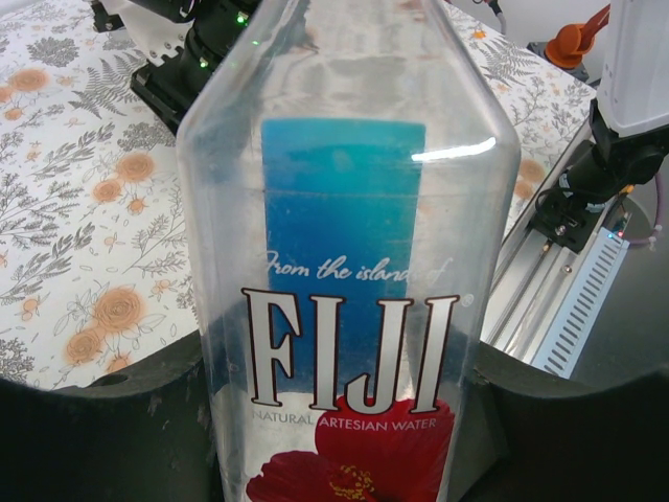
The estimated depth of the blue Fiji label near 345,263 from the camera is 2 inches.
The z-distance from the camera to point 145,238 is 17 inches.
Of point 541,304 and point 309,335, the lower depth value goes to point 309,335.
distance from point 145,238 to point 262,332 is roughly 16 inches
